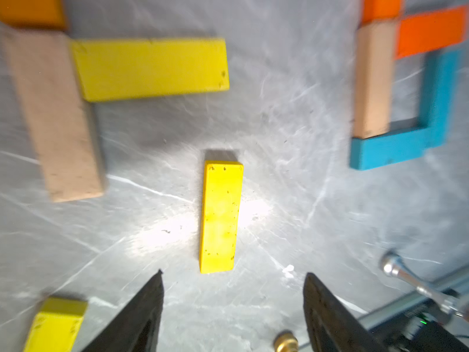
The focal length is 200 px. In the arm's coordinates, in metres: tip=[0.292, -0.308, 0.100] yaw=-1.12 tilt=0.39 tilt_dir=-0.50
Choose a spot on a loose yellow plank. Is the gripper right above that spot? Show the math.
Loose yellow plank: pixel (220, 216)
Where the gripper would land: (208, 220)
Offset right in the picture ≈ 0.010 m
Offset up in the picture ≈ 0.002 m
Picture right, in the arm's axes = (cos(yaw), sin(yaw)) = (cos(-1.12), sin(-1.12)) = (0.436, -0.900)
Picture up, in the arm's axes = (-sin(yaw), cos(yaw)) = (0.900, 0.436)
Move = offset right × picture right + offset up × picture up = 0.010 × (0.436, -0.900) + 0.002 × (0.900, 0.436) = (0.006, -0.008) m
Goal = tip + move = (0.292, -0.308) + (0.006, -0.008) = (0.298, -0.316) m
Length of the move = √(0.006² + (-0.008)²) = 0.010 m
Lined up (within 0.02 m)? 0.010 < 0.02, so yes
